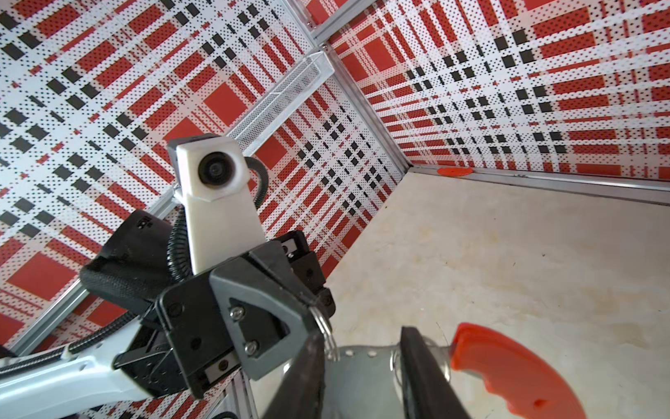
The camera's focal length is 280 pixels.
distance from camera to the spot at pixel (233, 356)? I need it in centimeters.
Depth: 19 centimeters.
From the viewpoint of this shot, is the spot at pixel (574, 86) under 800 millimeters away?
yes
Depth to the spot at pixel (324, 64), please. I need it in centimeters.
66 centimeters from the camera.
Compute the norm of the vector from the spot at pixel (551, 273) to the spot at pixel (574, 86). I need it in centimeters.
approx 28 centimeters
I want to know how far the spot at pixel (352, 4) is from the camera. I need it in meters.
0.53 meters.
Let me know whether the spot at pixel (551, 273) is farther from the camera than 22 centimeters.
yes
